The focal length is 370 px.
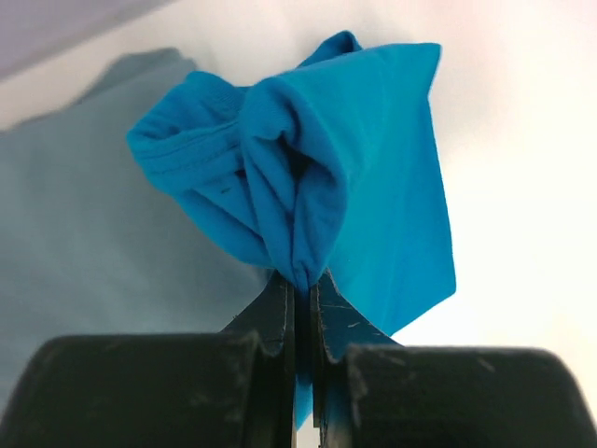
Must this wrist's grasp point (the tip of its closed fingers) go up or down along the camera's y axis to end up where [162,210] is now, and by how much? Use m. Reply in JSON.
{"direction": "up", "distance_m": 0.030}

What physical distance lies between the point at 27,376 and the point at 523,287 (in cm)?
36.8

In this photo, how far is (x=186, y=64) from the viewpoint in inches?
10.95

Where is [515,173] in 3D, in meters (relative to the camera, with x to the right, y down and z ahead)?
(0.183, -0.045, 0.312)

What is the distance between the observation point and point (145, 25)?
31.1cm

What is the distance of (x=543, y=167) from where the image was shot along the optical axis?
0.312m

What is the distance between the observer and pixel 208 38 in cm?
30.8

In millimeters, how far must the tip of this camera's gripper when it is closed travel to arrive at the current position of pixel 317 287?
38

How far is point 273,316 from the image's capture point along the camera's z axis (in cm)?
8.9

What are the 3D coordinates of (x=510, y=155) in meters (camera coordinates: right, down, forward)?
(0.179, -0.060, 0.311)

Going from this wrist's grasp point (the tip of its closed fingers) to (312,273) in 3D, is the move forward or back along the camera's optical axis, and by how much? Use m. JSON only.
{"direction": "back", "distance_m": 0.036}

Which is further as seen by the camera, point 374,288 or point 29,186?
point 29,186

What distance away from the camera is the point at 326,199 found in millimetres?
114

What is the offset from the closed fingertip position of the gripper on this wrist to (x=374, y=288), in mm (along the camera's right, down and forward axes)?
(47, 25, 99)

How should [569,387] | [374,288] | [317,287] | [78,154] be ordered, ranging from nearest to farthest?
[569,387] → [317,287] → [374,288] → [78,154]

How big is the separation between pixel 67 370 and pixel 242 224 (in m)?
0.098

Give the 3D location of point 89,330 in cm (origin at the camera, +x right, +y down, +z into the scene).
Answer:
(-17.0, 8.4, 28.7)

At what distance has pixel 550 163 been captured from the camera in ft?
1.021

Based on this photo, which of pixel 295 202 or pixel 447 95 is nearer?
pixel 295 202

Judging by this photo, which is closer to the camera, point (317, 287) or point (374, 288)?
point (317, 287)

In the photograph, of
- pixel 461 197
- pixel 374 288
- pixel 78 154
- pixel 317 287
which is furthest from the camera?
pixel 461 197

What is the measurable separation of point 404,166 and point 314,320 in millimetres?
210

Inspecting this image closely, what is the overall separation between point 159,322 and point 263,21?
261 mm

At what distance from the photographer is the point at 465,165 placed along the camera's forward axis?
1.026 ft

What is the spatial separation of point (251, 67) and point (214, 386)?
316 mm

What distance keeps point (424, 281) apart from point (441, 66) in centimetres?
18.1

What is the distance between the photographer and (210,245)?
0.279 metres
